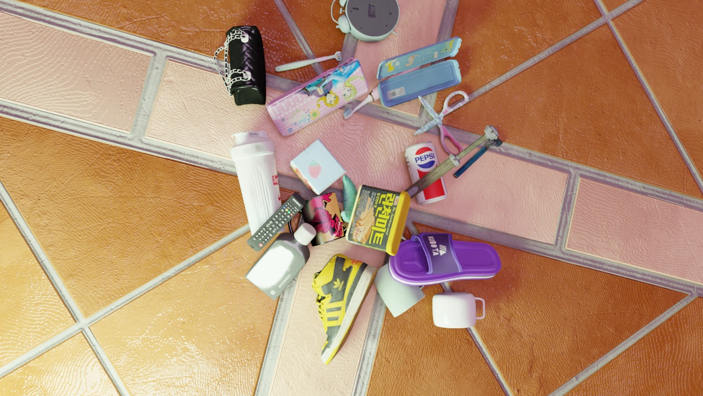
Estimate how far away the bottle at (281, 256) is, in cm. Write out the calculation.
Opposite edges: (312, 226), (259, 289)
Physical size across the view ≈ 17.1 cm
Size in pixels = √((312 - 259)² + (289 - 226)²) = 82 px
Focal length ≈ 500 px
Distance from the camera = focal length · physical size / size in pixels = 500 · 17.1 / 82 = 104.3 cm
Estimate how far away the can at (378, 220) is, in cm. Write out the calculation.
Opposite edges: (387, 189), (370, 248)
Physical size across the view ≈ 12.8 cm
Size in pixels = √((387 - 370)² + (248 - 189)²) = 61 px
Distance from the camera = focal length · physical size / size in pixels = 500 · 12.8 / 61 = 104.9 cm
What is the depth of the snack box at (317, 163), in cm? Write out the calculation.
Opposite edges: (302, 151), (330, 185)
Physical size across the view ≈ 9.6 cm
Size in pixels = √((330 - 302)² + (185 - 151)²) = 44 px
Distance from the camera = focal length · physical size / size in pixels = 500 · 9.6 / 44 = 109.1 cm
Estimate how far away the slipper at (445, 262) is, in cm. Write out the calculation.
Opposite edges: (389, 265), (498, 254)
Physical size across the view ≈ 23.8 cm
Size in pixels = √((498 - 389)² + (265 - 254)²) = 110 px
Distance from the camera = focal length · physical size / size in pixels = 500 · 23.8 / 110 = 108.2 cm
